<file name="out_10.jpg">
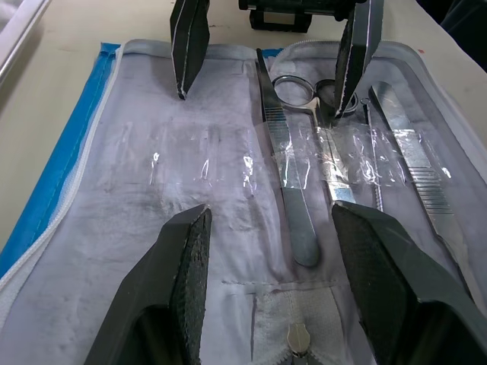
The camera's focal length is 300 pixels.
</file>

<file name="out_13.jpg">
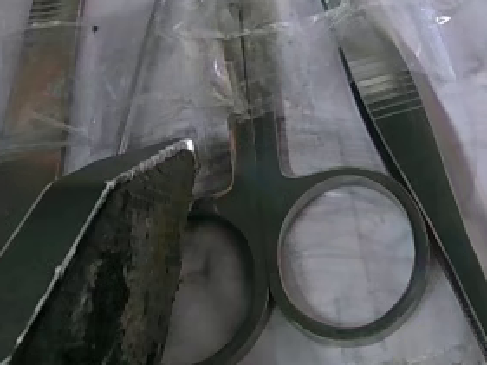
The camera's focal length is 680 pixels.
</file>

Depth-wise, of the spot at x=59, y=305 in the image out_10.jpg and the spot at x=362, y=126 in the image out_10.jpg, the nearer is the spot at x=59, y=305 in the image out_10.jpg.
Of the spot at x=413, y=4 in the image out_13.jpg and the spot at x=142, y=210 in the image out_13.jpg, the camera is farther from the spot at x=413, y=4 in the image out_13.jpg.
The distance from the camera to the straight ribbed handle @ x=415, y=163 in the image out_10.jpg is 4.9 inches.
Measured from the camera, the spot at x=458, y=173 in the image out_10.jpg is 4.8 inches away.
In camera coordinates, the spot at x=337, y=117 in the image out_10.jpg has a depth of 5.4 inches.
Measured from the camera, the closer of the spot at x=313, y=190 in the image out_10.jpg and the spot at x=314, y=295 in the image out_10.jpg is the spot at x=314, y=295 in the image out_10.jpg.
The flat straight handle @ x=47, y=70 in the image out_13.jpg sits 5.0 inches from the camera.
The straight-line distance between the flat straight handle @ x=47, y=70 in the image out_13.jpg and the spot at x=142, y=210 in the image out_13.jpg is 2.0 inches.
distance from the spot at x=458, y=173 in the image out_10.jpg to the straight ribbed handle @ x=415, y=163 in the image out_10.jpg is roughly 0.7 inches
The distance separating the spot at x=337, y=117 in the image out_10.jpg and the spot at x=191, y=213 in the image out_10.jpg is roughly 3.3 inches.
